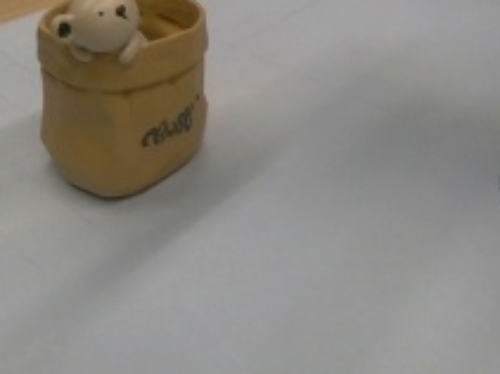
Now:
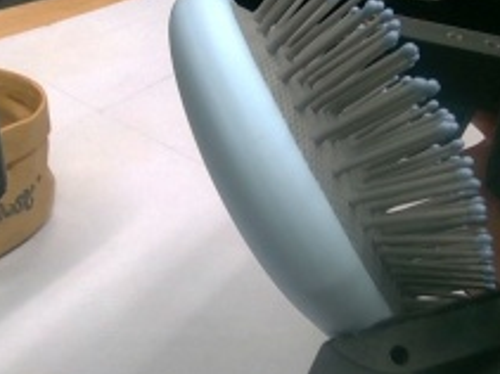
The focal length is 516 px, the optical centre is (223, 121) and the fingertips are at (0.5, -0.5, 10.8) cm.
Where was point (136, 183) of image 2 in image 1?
[285, 113]
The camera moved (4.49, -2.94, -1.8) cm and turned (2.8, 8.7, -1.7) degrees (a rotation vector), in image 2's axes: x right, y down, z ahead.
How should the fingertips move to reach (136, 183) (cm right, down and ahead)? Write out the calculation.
Match in image 1: (285, 113)
Lens distortion: small
Corrected for the turn = (285, 113) rotated by (-2.8, -8.7, 1.7) degrees = (206, 139)
Shift in x = 206 - 136 = 70 px
Pixels from centre = 206 - 223 = -17 px
Depth = (focal length * move right - pixels from centre * move ahead) / shift = (516 * 4.49 - (-17) * (-1.8)) / 70 = (2316.84 - 30.6) / 70 = 2286.24 / 70 = 32.7 cm
Right of the camera = (x - centre x) * depth / focal length = (136 - 223) * 32.7 / 516 = -5.5 cm
Down from the camera = (y - centre y) * depth / focal length = (183 - 121) * 32.7 / 516 = 3.9 cm
Offset = (right, down, depth) - fingertips = (-5.5, 3.9, 32.7) - (0.5, -0.5, 10.8) = (-6.0, 4.4, 21.9) cm
Would closing now pinch that exact spot? no
